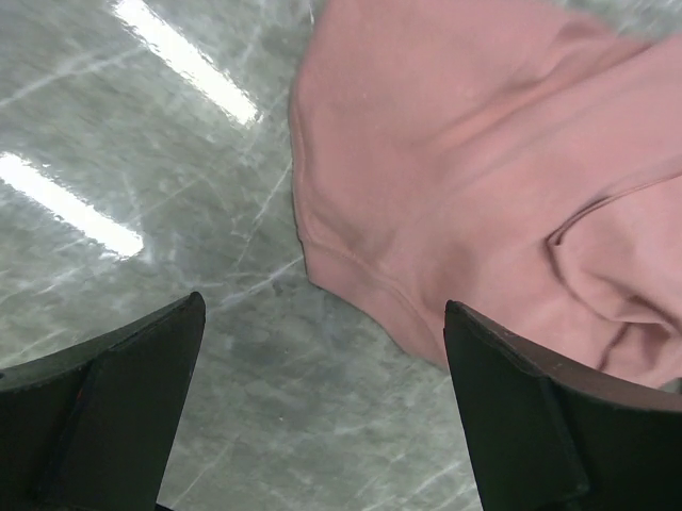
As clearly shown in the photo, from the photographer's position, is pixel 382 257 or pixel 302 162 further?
pixel 382 257

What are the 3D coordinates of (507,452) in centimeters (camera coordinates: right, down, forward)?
(3.8, 4.3, 9.2)

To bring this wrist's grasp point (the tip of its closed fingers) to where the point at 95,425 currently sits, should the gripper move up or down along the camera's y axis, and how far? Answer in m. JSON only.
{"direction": "down", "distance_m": 0.017}

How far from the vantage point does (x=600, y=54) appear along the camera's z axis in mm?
243

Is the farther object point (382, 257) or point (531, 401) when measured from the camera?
point (382, 257)

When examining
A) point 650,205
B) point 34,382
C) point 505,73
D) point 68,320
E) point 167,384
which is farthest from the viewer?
point 650,205

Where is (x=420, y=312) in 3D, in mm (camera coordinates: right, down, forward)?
(52, 35, 270)

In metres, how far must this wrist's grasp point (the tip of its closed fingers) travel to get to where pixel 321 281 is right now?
0.096

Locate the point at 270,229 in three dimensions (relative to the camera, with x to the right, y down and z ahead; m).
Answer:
(-0.038, -0.016, 0.229)

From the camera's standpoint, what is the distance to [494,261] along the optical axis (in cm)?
25.6

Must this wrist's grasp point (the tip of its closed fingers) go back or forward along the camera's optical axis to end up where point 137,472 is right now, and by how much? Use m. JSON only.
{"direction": "back", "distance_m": 0.046}

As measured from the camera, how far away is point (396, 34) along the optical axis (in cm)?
21.5

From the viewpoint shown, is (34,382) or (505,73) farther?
(505,73)

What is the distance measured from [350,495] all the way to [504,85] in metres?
0.279

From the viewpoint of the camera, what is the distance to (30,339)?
204 millimetres

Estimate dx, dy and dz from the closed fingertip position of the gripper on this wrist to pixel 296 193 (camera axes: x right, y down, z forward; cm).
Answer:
(-1.7, -5.3, 8.0)

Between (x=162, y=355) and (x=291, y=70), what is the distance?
6.33 inches

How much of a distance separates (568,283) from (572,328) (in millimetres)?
31

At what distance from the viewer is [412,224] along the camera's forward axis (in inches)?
9.70

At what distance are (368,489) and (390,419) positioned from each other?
0.054m

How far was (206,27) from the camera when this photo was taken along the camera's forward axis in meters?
0.199

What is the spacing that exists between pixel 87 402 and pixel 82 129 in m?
0.158

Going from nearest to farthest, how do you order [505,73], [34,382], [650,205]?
[34,382], [505,73], [650,205]

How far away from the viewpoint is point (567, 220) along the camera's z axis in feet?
0.858

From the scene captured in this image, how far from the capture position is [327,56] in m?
0.216

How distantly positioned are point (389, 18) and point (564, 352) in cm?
23.2

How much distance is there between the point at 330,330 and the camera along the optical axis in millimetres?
254
